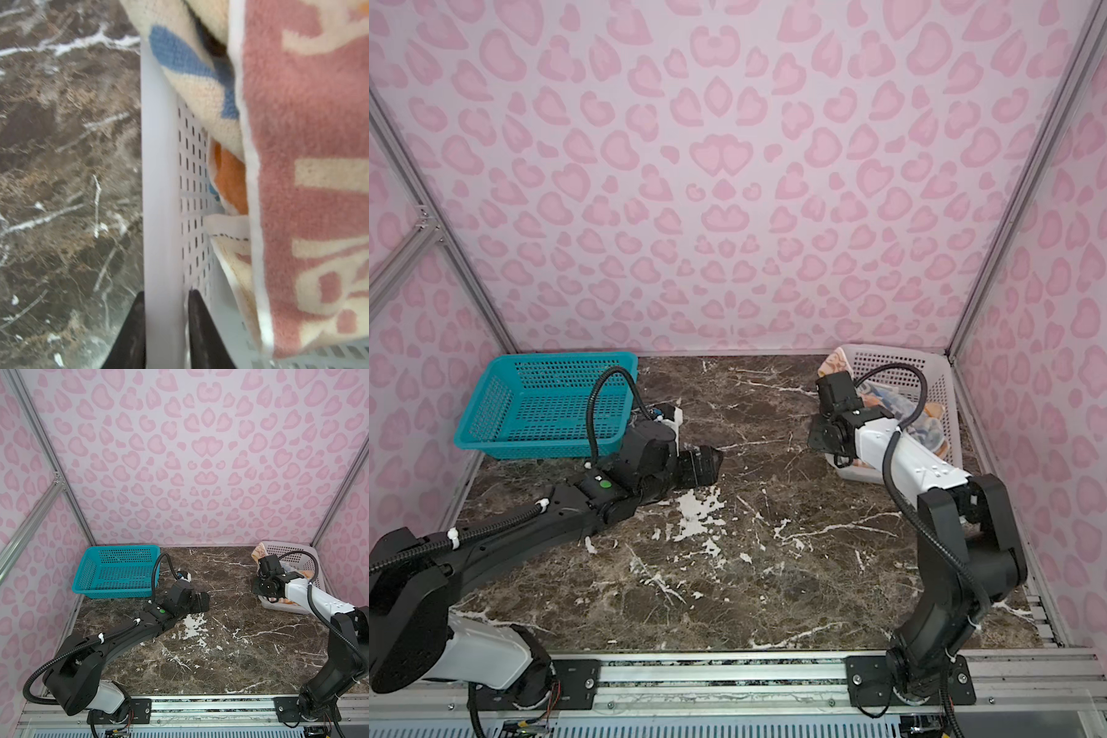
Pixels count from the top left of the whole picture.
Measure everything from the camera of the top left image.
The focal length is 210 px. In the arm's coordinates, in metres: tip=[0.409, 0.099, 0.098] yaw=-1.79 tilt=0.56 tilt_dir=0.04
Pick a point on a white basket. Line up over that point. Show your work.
White basket: at (158, 192)
Going straight down, the gripper lands at: (165, 303)
Gap right in the picture ~ 0.000 m
Gap up in the picture ~ 0.047 m
Picture right, in the arm's axes = (cos(yaw), sin(yaw)) = (cos(-1.79), sin(-1.79)) = (-0.217, -0.976)
Picture up, in the arm's axes = (-sin(yaw), cos(yaw)) = (0.976, -0.217)
Move = gap right * picture right + gap up * picture up = 0.000 * (-0.217, -0.976) + 0.047 * (0.976, -0.217) = (0.046, -0.010) m
Target = tip + move = (0.409, 0.099) + (0.046, -0.010) = (0.455, 0.089) m
Length of the move = sqrt(0.046**2 + (-0.010)**2) = 0.047 m
Lined up before moving (within 0.02 m)? 0.047 >= 0.02, so no
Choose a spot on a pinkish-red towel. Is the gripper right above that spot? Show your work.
Pinkish-red towel: at (353, 128)
Going straight down, the gripper lands at: (165, 303)
Gap right in the picture ~ 0.063 m
Gap up in the picture ~ 0.065 m
Picture right, in the arm's axes = (cos(yaw), sin(yaw)) = (cos(-1.79), sin(-1.79)) = (-0.217, -0.976)
Picture up, in the arm's axes = (-sin(yaw), cos(yaw)) = (0.976, -0.217)
Move = gap right * picture right + gap up * picture up = 0.063 * (-0.217, -0.976) + 0.065 * (0.976, -0.217) = (0.050, -0.076) m
Target = tip + move = (0.409, 0.099) + (0.050, -0.076) = (0.459, 0.023) m
Length of the move = sqrt(0.050**2 + (-0.076)**2) = 0.091 m
Lined up (within 0.02 m)? 0.091 >= 0.02, so no
